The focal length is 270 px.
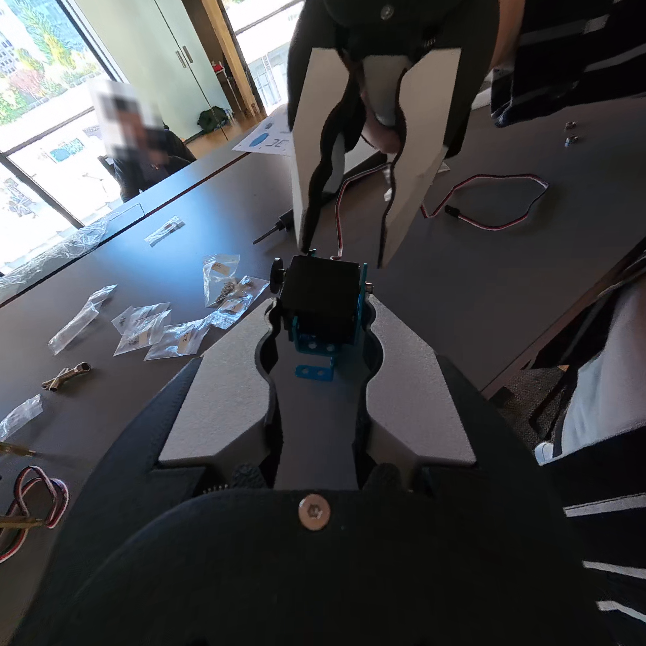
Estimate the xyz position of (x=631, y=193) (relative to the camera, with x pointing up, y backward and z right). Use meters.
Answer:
(0.092, -0.192, 0.218)

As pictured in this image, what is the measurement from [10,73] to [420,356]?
3.788 metres

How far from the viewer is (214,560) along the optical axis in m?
0.044

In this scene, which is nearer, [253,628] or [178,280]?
[253,628]

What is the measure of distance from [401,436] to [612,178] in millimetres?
280

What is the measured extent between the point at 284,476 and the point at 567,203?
0.276 meters

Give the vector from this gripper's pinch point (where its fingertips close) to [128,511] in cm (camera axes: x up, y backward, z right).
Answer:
(-5.2, 9.9, -3.8)

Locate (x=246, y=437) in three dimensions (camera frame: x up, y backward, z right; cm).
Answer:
(-2.9, -6.8, -1.9)

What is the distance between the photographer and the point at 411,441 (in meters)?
0.066

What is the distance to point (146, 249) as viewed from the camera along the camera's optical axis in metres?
0.410

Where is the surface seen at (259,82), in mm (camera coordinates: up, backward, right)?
(2723, -3074, -723)

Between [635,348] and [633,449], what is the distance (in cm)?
5.1

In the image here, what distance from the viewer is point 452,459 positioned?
0.204 feet

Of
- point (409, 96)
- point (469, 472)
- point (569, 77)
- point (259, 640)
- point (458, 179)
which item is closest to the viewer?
point (259, 640)

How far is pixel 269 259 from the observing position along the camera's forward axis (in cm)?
28.9

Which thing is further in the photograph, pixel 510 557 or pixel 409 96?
pixel 409 96

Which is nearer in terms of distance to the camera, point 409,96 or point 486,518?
point 486,518

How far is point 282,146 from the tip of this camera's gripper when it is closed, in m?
0.472

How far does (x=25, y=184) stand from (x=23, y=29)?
1.135 meters

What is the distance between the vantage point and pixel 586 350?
18.6cm

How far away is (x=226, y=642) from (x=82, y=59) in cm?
378.9

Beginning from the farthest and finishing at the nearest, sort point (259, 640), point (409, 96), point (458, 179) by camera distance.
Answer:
point (458, 179) > point (409, 96) > point (259, 640)

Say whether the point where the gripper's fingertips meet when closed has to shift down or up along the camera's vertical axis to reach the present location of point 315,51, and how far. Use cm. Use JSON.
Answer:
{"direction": "up", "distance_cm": 12.7}

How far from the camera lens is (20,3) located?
200.4cm

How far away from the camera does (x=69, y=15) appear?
6.967ft

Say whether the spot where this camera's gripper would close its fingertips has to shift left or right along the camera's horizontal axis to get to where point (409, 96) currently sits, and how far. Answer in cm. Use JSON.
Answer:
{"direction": "right", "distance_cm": 4.3}

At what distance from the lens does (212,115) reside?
3392 mm
